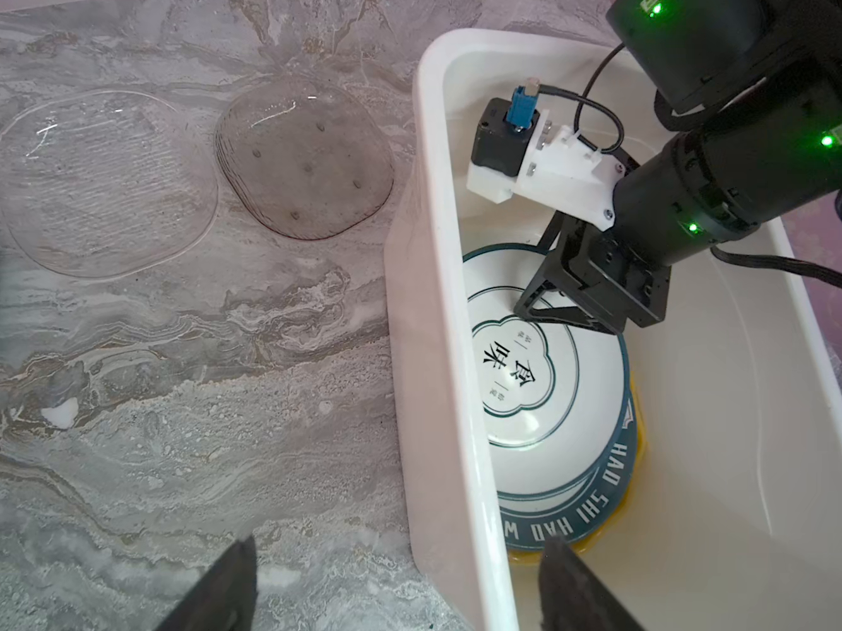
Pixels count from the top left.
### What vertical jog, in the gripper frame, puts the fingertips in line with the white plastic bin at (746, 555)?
15.6 centimetres down.

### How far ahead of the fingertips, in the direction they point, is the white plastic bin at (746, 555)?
11.2 centimetres.

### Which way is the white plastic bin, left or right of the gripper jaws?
Right.

